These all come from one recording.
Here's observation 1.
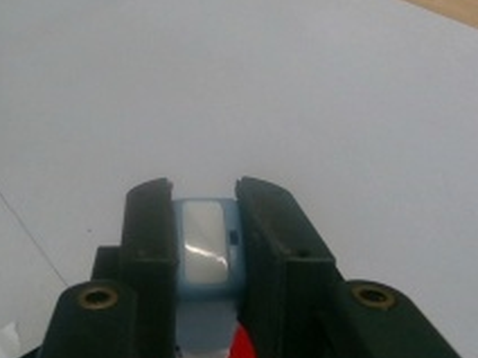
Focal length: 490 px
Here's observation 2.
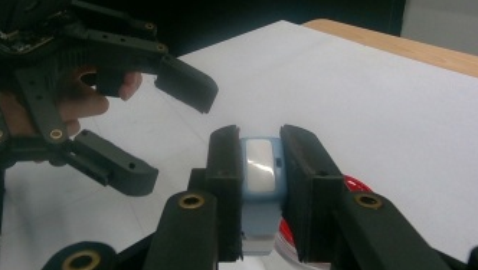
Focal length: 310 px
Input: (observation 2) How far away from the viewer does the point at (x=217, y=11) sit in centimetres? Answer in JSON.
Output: {"result_cm": 87.6}
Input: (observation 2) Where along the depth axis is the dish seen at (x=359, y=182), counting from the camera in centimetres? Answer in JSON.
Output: {"result_cm": 23.5}
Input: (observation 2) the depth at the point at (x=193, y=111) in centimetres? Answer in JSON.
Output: {"result_cm": 38.6}
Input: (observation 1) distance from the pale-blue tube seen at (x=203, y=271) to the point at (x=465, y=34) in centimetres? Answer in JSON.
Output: {"result_cm": 30.2}
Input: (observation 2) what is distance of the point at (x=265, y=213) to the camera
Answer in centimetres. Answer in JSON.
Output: {"result_cm": 8.9}
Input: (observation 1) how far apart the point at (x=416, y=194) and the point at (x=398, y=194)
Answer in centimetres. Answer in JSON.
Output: {"result_cm": 0.8}
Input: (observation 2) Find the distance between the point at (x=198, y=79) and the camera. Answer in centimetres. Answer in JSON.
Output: {"result_cm": 18.8}
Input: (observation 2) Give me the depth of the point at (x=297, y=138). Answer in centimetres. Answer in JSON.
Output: {"result_cm": 9.1}
